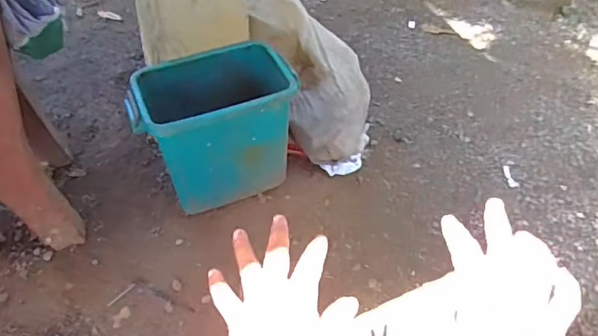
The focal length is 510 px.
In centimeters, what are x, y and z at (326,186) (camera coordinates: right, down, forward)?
(9.5, 6.2, 175.4)

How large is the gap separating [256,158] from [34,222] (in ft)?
2.116

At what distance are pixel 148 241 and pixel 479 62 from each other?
1.670 m

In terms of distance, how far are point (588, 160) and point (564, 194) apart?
23.5cm

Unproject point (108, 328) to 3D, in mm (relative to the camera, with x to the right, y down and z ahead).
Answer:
(-510, 429, 1380)

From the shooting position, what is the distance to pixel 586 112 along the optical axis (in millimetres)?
2104

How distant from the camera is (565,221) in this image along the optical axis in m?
1.687

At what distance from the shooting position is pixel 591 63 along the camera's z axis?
2.400 meters

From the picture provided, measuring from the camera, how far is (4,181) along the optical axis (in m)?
1.302

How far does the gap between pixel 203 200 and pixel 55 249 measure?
455 mm

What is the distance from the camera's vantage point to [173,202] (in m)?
1.690

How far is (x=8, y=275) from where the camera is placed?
1.497 metres

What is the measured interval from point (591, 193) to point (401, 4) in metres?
1.497

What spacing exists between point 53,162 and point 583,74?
224.2 cm

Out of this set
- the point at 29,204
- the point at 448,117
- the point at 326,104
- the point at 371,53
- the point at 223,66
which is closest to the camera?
the point at 29,204

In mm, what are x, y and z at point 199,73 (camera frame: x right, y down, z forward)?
(-293, -281, 1518)

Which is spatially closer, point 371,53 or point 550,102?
point 550,102

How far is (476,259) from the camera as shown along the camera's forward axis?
39.5cm

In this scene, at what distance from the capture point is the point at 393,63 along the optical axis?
2333 millimetres

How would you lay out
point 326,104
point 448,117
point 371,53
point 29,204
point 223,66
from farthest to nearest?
point 371,53, point 448,117, point 326,104, point 223,66, point 29,204

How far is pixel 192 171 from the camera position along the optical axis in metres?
1.486

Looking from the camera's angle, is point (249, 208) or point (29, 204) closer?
point (29, 204)

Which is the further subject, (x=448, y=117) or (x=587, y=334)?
(x=448, y=117)
